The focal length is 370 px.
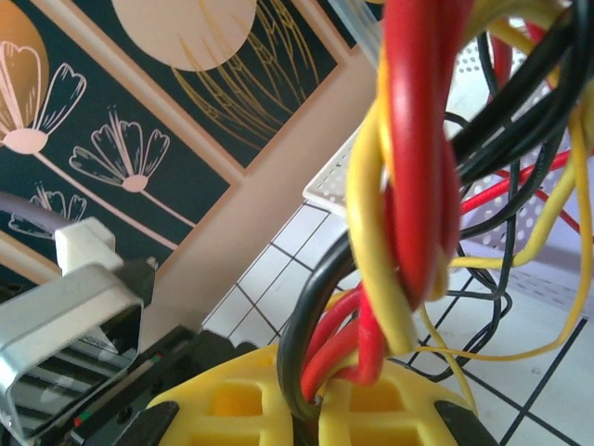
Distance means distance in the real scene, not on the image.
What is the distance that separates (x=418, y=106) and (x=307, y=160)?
2.501 ft

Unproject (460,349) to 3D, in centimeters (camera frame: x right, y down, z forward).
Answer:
(14.4, 10.8, 31.9)

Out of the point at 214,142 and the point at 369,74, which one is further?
the point at 369,74

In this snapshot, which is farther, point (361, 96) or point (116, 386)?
point (361, 96)

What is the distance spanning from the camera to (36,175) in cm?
58.8

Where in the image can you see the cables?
[412, 187]

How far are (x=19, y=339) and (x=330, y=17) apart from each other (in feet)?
2.678

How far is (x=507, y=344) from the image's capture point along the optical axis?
297mm

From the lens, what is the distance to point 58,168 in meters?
0.600

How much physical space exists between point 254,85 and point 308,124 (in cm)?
13.8

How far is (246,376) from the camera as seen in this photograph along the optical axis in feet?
0.238

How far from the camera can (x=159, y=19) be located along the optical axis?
2.049 ft

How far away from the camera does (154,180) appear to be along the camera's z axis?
669 mm

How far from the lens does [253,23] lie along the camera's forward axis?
69.4 cm

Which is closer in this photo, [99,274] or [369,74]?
[99,274]

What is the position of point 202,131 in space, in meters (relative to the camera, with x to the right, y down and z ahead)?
(-0.177, -0.180, 0.691)

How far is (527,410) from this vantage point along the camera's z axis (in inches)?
10.22

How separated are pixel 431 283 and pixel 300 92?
0.765 meters
